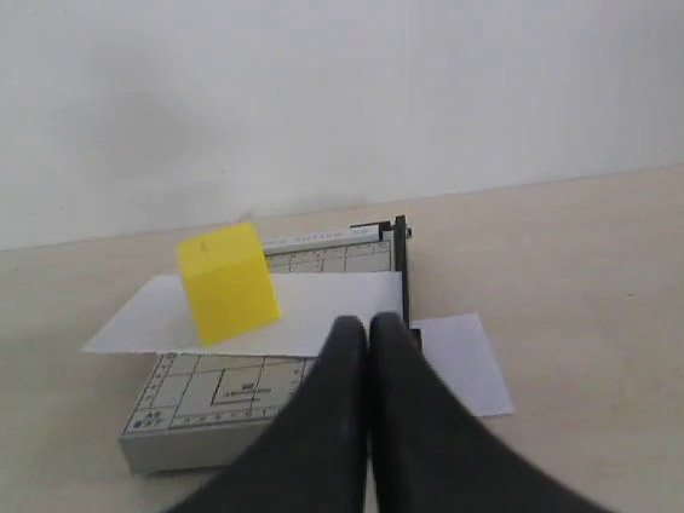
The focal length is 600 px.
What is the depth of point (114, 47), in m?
0.640
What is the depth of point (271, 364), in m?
0.414
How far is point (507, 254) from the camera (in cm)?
55.6
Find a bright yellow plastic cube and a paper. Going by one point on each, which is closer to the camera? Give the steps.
Bright yellow plastic cube: pixel (223, 265), depth ≈ 42.9 cm
Paper: pixel (155, 322), depth ≈ 48.7 cm
Comparison: 42.9 < 48.7
Closer: bright yellow plastic cube
